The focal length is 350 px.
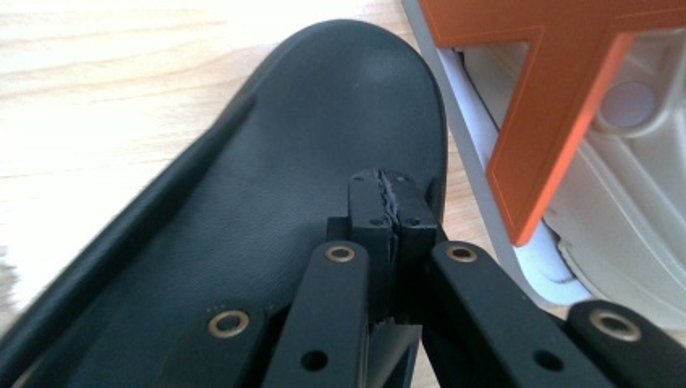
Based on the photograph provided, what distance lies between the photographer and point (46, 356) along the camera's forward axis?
0.305 ft

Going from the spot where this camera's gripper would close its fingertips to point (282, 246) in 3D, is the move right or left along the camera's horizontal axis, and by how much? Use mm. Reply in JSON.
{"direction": "left", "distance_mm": 29}

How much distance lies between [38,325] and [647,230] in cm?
19.8

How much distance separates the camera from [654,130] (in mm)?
123

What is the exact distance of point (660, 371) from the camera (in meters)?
0.05

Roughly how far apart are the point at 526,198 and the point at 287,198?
99mm

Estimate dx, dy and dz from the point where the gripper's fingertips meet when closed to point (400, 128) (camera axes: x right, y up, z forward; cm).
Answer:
(1.4, 2.9, 3.2)

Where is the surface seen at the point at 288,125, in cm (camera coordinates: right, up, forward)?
(-1.9, 2.5, 12.5)

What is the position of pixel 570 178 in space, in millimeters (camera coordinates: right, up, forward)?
(97, 7, 149)

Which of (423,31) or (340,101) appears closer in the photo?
(340,101)

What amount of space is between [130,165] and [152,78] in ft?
0.14

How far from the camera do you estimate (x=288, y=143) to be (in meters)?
0.12

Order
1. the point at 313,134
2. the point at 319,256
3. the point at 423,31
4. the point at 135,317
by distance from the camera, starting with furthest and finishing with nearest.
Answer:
1. the point at 423,31
2. the point at 313,134
3. the point at 135,317
4. the point at 319,256

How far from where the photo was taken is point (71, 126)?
0.14 metres

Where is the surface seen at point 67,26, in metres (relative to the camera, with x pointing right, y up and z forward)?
(-0.118, 0.071, 0.149)

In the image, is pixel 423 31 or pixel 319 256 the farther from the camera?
pixel 423 31

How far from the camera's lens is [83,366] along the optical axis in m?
0.09

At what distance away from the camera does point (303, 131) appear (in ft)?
0.42

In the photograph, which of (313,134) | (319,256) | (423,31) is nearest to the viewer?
(319,256)

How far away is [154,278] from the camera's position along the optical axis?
4.07 inches

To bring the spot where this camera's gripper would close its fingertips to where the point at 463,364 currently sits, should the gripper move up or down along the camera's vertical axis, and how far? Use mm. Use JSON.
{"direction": "down", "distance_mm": 29}

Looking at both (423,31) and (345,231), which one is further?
(423,31)

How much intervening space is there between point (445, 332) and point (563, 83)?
0.10m

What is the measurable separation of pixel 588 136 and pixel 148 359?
0.562ft

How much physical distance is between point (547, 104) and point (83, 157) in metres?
0.18

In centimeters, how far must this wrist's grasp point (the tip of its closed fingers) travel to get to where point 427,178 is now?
4.3

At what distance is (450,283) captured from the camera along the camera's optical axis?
65 mm
